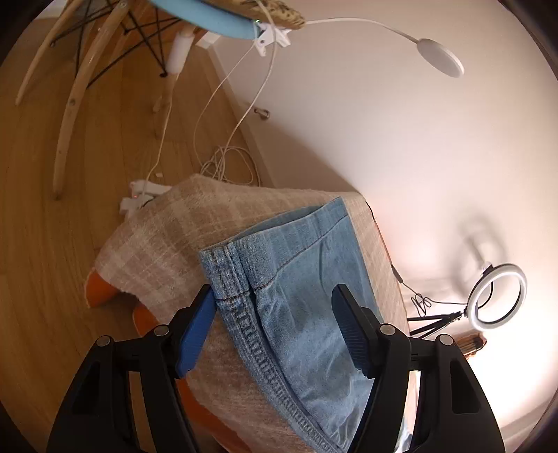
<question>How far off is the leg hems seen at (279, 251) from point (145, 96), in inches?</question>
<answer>29.8 in.</answer>
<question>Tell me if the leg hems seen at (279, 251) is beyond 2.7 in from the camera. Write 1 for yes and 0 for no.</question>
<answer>1</answer>
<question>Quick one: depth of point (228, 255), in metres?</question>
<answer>0.118 m.</answer>
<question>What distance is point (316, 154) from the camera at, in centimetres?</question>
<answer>73.3 cm.</answer>
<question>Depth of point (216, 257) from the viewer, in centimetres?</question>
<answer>11.4 cm.</answer>
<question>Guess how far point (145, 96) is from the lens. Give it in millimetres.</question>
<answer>536 mm.</answer>
